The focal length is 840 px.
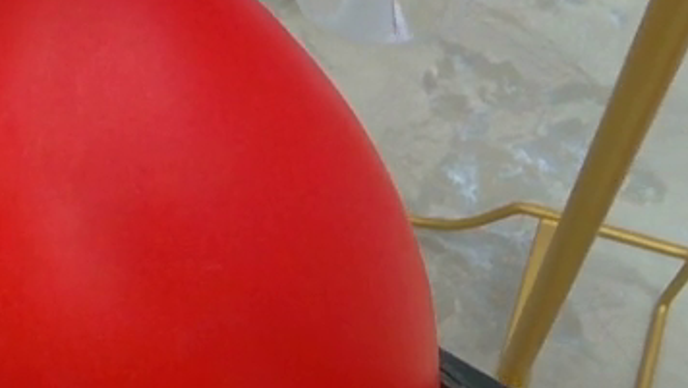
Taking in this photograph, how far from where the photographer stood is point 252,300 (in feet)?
0.240

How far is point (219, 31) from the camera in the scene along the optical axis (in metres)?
0.074

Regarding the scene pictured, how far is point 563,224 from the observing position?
23.9 centimetres

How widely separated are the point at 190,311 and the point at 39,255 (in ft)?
0.045

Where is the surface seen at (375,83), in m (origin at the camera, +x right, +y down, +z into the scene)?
(0.015, -0.059, 0.455)

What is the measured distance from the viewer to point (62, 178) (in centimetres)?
6.8

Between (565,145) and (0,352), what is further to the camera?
(565,145)

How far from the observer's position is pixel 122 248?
6.9cm

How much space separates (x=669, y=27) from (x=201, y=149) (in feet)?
0.424

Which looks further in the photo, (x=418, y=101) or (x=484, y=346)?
(x=418, y=101)

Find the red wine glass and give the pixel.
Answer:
[140, 236]

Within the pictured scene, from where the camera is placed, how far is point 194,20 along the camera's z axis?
0.072m

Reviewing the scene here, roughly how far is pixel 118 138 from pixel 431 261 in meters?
0.339

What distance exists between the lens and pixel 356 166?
0.083m

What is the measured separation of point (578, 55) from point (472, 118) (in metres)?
0.069

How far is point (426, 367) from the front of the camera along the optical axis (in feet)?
0.307

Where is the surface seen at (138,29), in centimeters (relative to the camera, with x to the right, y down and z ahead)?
(-1.8, -1.4, 7.0)

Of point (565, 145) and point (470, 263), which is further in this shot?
point (565, 145)
